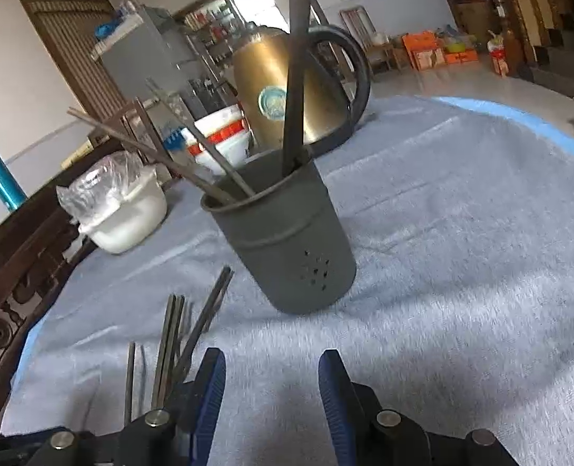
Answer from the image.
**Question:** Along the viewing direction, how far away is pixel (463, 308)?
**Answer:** 171 mm.

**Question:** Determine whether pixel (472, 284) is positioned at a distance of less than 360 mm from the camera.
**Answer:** Yes.

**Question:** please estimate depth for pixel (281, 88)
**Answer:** 423 mm.

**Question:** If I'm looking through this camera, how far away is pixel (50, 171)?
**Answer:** 1654 mm.

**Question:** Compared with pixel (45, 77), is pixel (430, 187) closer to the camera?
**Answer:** Yes.

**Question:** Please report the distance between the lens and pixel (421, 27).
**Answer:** 3557 mm.

